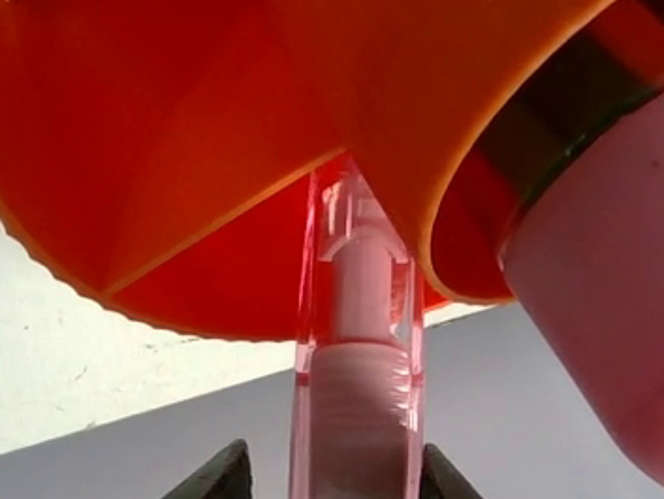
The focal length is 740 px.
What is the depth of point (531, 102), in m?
0.077
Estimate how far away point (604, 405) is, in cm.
7.6
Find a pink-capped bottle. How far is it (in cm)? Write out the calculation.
Pixel: (360, 377)
Endpoints: (295, 366), (421, 371)
Span in pixels = sqrt((421 - 295)**2 + (371 - 366)**2) = 126 px
Actual span ~ 2.2 cm
Depth = focal length * actual span / span in pixels = 740 * 2.2 / 126 = 12.9 cm
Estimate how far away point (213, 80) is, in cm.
10.9
